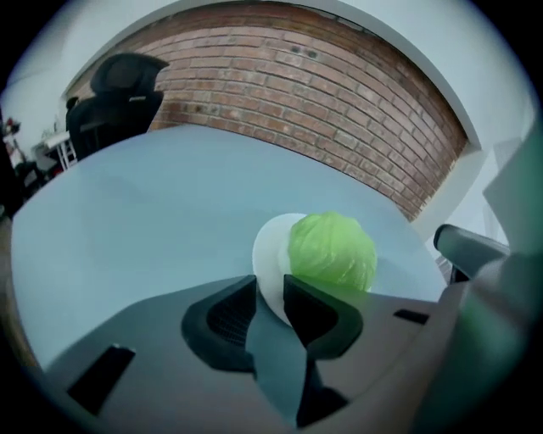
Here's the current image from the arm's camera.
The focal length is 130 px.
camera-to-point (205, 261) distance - 11 cm
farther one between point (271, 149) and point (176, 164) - point (271, 149)
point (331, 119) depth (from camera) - 44 cm
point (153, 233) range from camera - 10 cm
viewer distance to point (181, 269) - 9 cm
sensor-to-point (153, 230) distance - 11 cm
